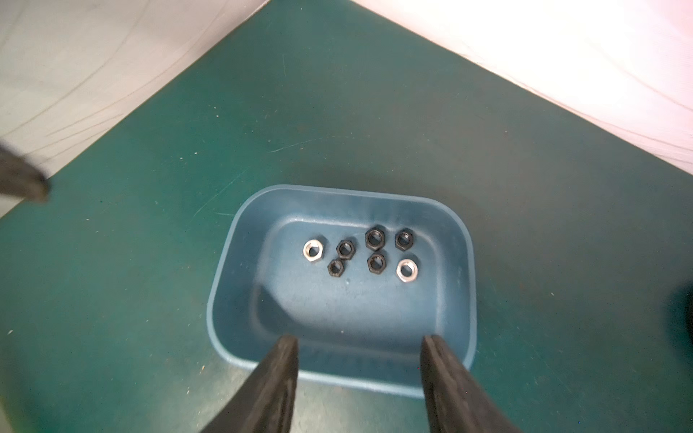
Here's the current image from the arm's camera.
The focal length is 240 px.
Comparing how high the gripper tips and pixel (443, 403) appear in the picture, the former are higher.
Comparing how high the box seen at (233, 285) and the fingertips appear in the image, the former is higher.
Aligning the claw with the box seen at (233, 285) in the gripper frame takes 0.128 m to the left and 0.092 m down.
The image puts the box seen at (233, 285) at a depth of 0.257 m.
